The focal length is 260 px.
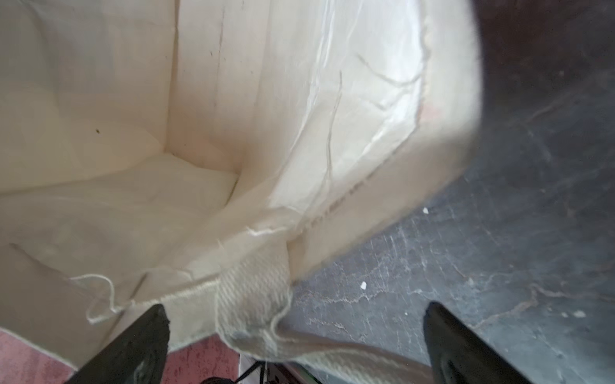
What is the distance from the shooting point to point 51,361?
0.47 meters

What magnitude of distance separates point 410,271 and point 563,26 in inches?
7.07

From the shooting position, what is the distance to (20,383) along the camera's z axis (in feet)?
1.48

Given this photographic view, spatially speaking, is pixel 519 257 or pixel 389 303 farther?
pixel 389 303

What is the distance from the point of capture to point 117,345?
0.241ft

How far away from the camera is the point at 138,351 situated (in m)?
0.08

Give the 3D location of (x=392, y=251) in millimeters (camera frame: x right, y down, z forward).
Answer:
(77, 49, 250)

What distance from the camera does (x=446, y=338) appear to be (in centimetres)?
8.8

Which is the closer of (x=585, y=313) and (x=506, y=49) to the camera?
(x=585, y=313)

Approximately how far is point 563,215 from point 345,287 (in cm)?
20.4

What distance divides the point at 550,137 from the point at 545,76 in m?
0.03

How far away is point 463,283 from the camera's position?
0.637ft

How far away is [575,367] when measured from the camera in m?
0.15

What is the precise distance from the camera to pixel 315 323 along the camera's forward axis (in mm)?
358

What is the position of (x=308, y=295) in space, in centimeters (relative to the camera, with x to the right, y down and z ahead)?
(0.0, 13.3, 37.9)
